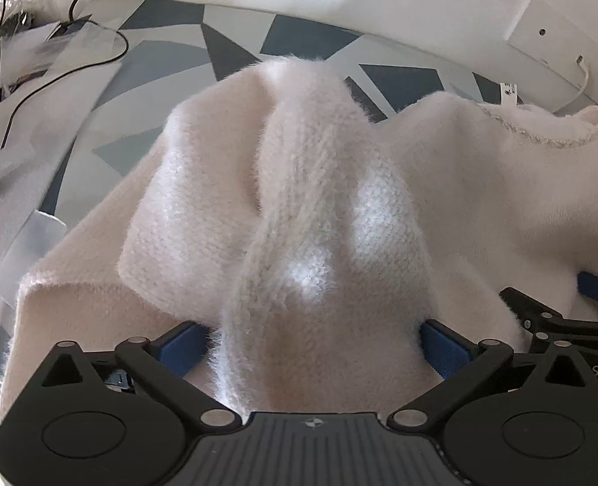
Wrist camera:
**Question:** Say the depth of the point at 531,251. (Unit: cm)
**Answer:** 20.6 centimetres

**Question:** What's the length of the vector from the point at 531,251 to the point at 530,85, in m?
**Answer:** 0.339 metres

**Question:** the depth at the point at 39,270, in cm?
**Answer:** 13.3 centimetres

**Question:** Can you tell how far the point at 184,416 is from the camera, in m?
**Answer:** 0.062 metres

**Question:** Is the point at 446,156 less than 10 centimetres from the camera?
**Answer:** no

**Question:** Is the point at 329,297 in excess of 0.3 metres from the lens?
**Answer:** no

